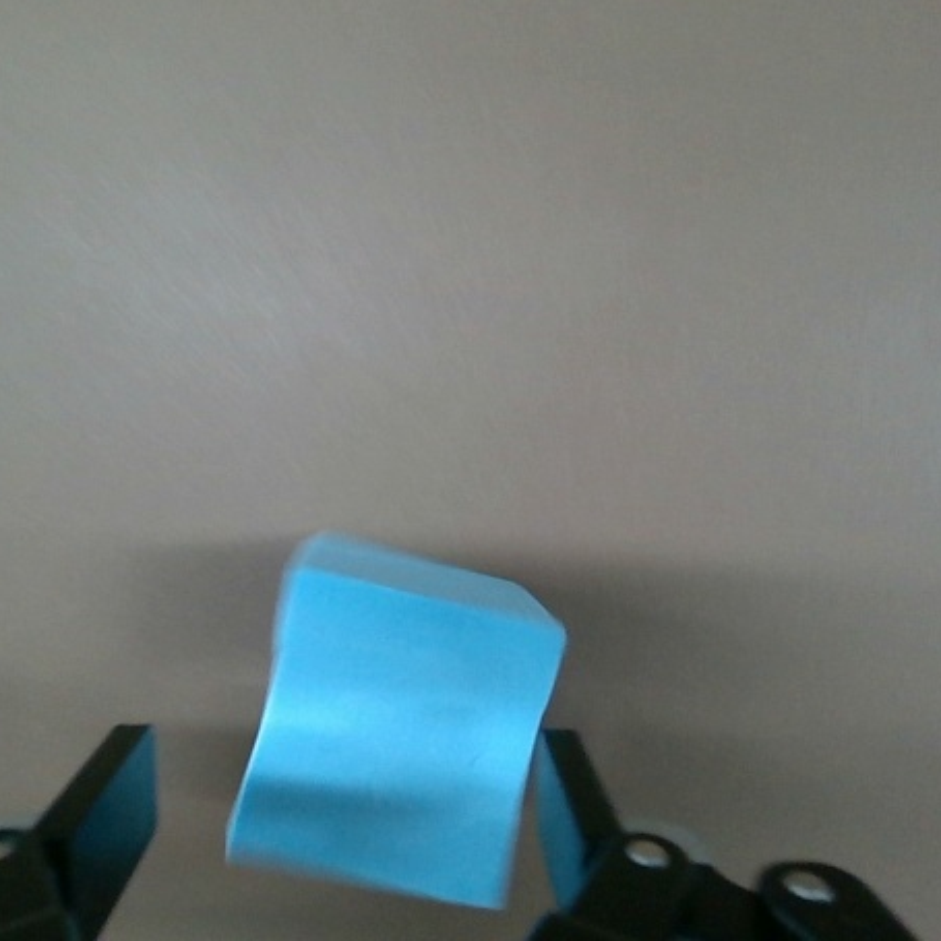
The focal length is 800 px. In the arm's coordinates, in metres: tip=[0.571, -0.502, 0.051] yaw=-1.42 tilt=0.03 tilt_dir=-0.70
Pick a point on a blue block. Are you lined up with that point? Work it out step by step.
Blue block: pixel (393, 724)
Going straight down, the gripper lands at: (347, 756)
Offset right in the image ≈ 0.010 m
Offset up in the image ≈ 0.010 m
Image right, in the arm's axes = (cos(yaw), sin(yaw)) = (cos(-1.42), sin(-1.42)) = (0.150, -0.989)
Image up, in the arm's axes = (-sin(yaw), cos(yaw)) = (0.989, 0.150)
Move = offset right · image right + offset up · image up = 0.010 · (0.150, -0.989) + 0.010 · (0.989, 0.150) = (0.011, -0.008) m
Target = tip + move = (0.571, -0.502) + (0.011, -0.008) = (0.582, -0.510) m
Length of the move = √(0.011² + (-0.008)²) = 0.014 m
Lined up (within 0.02 m)? 0.014 < 0.02, so yes
